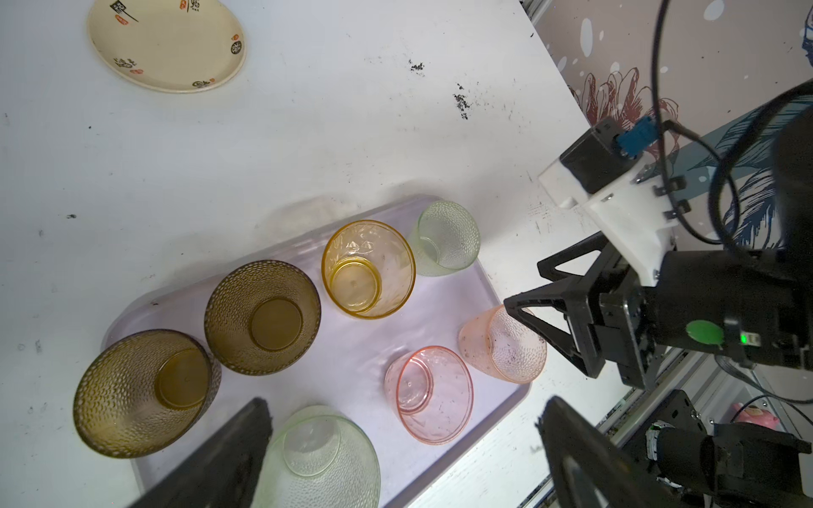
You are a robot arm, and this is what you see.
<question>Is the tray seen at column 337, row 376 rightward of where the gripper currently is?</question>
<answer>no</answer>
<question>Depth to the tray, please. (in cm) Round it. Say it as you would aloud.</question>
<answer>thirty centimetres</answer>
